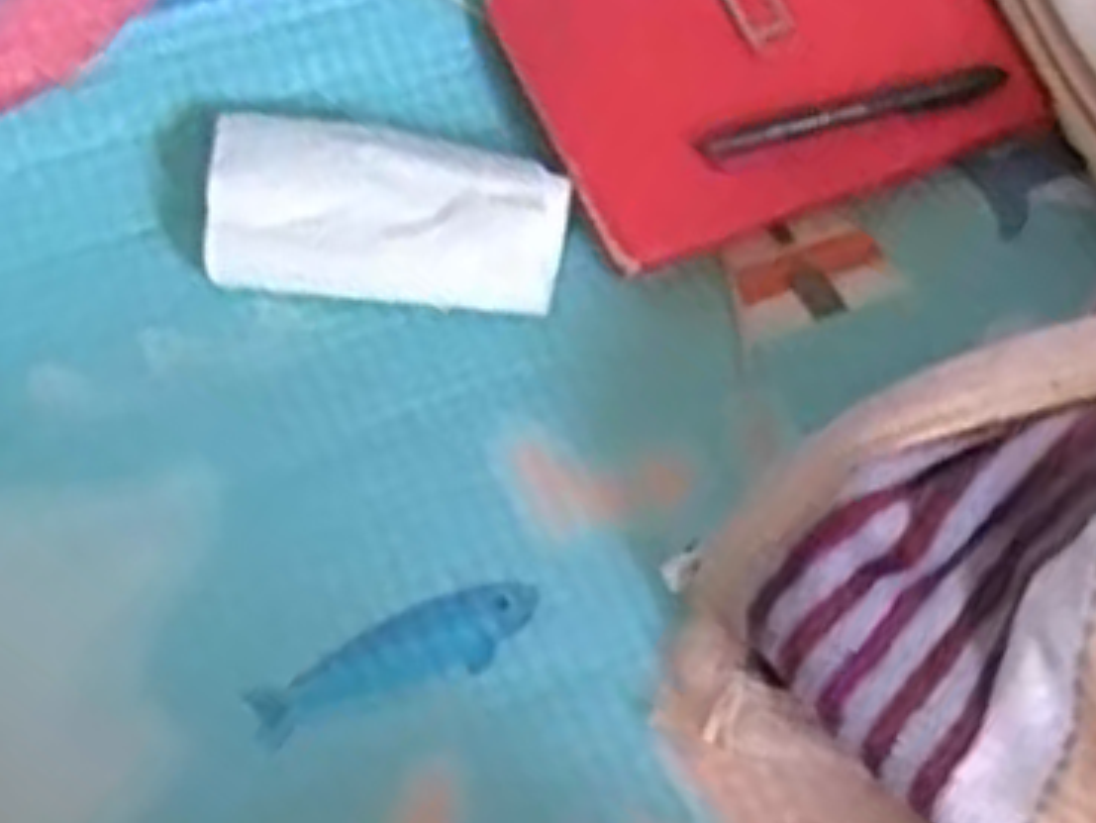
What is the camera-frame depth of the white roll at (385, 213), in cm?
77.1
